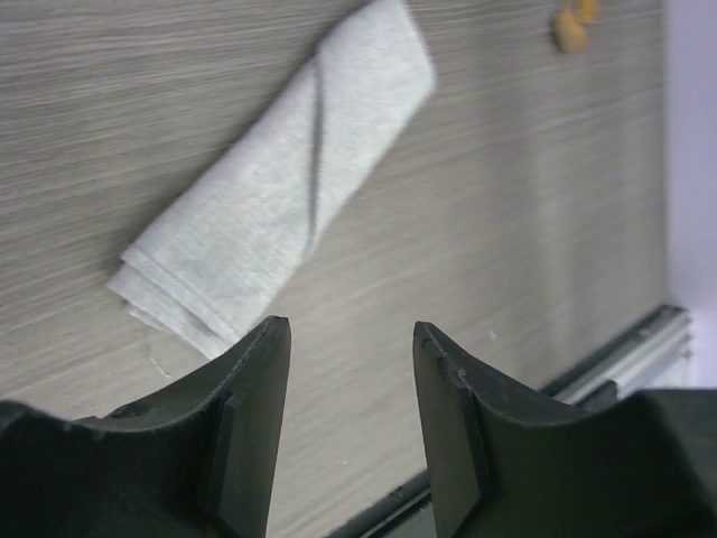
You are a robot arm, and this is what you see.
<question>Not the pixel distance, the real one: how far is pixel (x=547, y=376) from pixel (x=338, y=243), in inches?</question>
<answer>12.7 in</answer>
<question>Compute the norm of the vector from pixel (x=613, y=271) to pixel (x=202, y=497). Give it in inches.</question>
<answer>23.6 in</answer>
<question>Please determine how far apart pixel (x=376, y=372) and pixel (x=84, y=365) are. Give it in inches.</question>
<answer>8.6 in</answer>
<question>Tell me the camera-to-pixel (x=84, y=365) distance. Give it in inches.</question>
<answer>10.5 in</answer>
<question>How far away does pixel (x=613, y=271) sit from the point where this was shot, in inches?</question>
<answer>21.8 in</answer>
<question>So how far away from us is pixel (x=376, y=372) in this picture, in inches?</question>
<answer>15.1 in</answer>
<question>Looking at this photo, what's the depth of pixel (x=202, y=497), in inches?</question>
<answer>2.6 in</answer>
